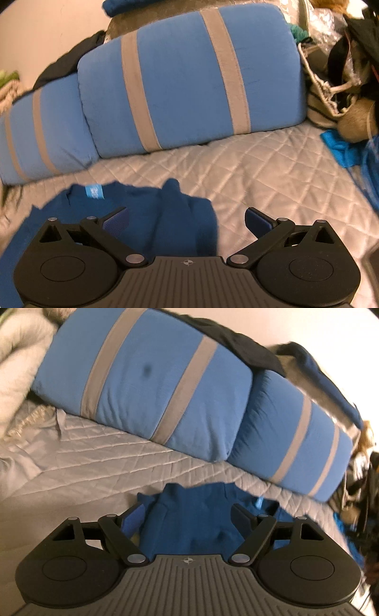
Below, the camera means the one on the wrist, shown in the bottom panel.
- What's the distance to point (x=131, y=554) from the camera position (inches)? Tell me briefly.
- The distance from the camera to point (x=131, y=554) is 2.4 inches.
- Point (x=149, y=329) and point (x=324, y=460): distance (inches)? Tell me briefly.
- The Euclidean distance from point (x=149, y=329) to point (x=324, y=460) measures 25.8 inches.
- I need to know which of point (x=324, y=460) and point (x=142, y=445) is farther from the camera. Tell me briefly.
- Out of point (x=324, y=460) and point (x=142, y=445), the one further from the camera is point (x=324, y=460).
